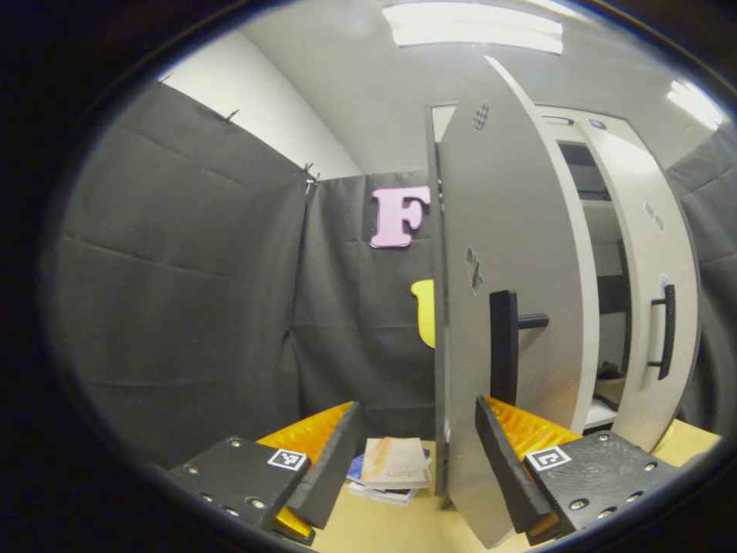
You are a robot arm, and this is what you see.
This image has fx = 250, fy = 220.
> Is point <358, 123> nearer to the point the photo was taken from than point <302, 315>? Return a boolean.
False
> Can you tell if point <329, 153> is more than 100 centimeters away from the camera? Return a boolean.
True
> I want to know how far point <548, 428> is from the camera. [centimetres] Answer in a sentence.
The depth of point <548, 428> is 7.1 centimeters.
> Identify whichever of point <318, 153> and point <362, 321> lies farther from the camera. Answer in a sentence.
Between point <318, 153> and point <362, 321>, the one lying at greater depth is point <318, 153>.
